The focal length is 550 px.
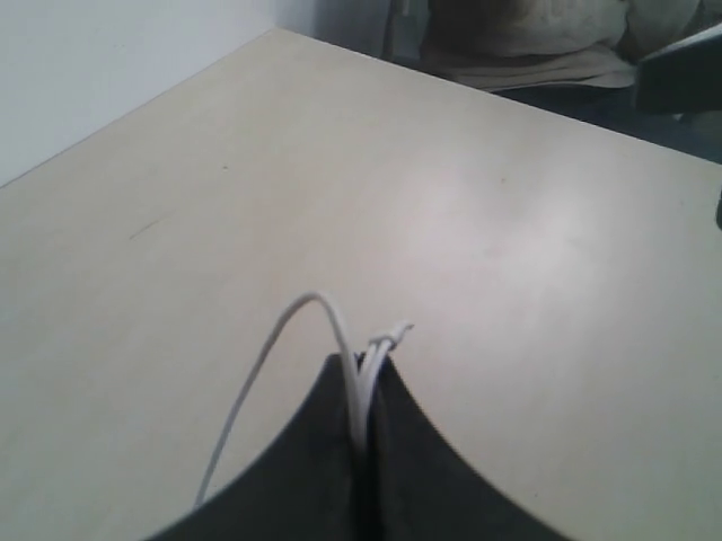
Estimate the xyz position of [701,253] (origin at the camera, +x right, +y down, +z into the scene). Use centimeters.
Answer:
(34.5, 0.8, 56.6)

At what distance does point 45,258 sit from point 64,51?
20.5 centimetres

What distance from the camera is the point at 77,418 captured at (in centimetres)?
36.6

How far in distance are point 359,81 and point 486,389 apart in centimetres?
48.6

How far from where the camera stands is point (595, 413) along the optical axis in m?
0.412

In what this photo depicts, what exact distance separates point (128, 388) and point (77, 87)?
13.05 inches

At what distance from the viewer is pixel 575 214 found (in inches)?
23.23

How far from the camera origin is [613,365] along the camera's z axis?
0.447 m

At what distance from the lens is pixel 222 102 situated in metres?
0.680

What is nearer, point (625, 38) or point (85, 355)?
point (85, 355)

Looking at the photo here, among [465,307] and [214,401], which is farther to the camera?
[465,307]

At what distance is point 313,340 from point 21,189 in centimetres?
31.9

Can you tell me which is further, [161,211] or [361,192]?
[361,192]

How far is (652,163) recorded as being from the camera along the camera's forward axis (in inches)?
26.94

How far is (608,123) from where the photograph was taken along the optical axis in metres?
0.933

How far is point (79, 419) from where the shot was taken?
366 mm

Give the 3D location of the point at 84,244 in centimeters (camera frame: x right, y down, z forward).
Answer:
(-23.6, -0.1, 48.1)

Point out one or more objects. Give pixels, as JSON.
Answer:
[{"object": "white earphone cable", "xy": [323, 300]}]
